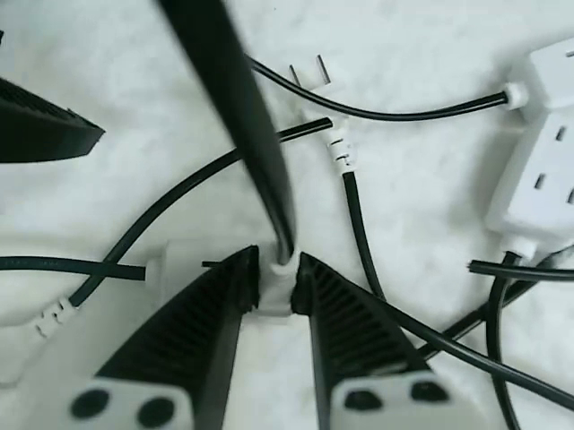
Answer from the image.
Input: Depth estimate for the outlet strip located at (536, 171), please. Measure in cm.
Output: Roughly 14.9 cm from the viewpoint.
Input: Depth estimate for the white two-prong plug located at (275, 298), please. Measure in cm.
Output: Roughly 13.0 cm from the viewpoint.
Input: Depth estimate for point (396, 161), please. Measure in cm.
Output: Roughly 16.8 cm from the viewpoint.
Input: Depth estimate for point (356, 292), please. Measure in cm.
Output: Roughly 11.4 cm from the viewpoint.
